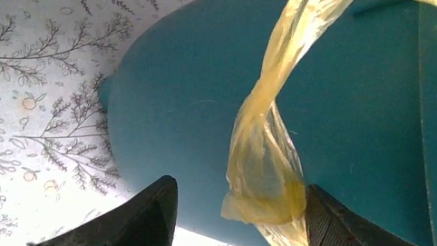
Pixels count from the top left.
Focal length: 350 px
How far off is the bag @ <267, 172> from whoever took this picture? 0.142 meters
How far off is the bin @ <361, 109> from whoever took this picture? 0.122 meters
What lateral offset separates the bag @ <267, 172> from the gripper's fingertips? right by 0.011 meters
